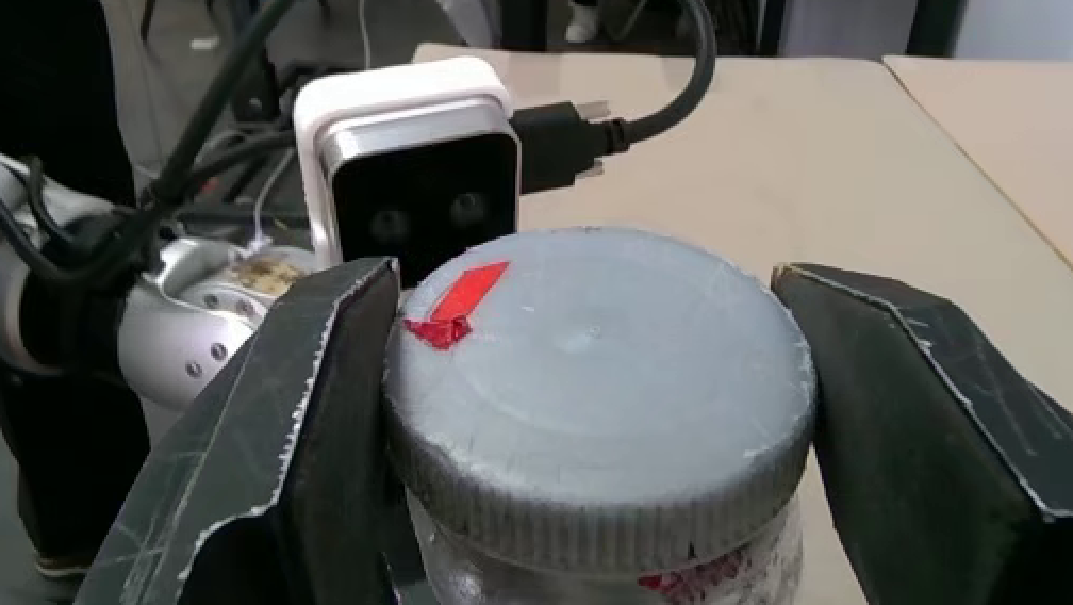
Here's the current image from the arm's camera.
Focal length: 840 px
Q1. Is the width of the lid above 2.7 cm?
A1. yes

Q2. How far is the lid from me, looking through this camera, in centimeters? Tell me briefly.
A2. Roughly 8.5 cm from the viewpoint.

